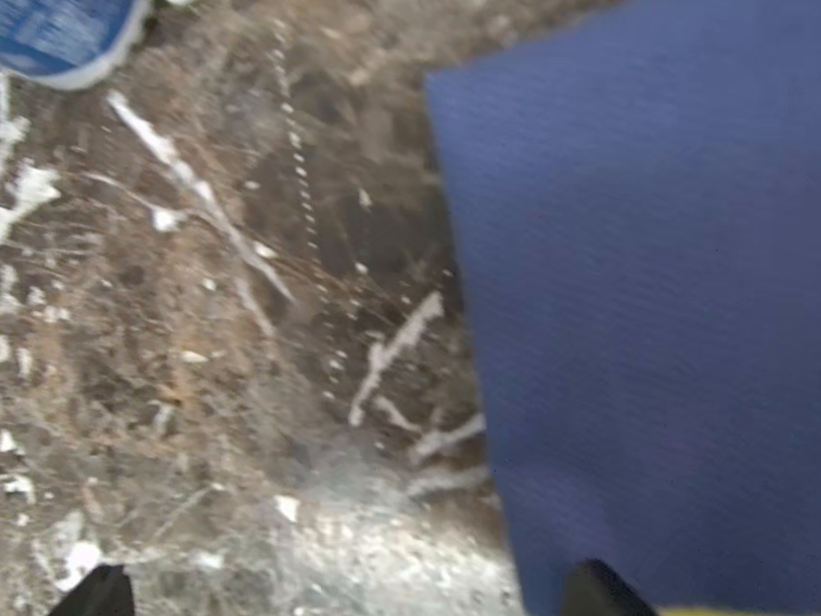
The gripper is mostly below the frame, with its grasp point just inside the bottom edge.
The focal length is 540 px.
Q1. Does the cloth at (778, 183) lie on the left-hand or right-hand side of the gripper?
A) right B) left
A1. A

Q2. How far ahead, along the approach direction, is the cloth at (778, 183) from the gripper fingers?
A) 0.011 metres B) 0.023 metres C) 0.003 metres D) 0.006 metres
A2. B

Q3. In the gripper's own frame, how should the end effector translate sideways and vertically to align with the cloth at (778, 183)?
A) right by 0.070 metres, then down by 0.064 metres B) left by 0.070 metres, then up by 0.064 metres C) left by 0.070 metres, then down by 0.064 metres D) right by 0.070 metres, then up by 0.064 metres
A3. D

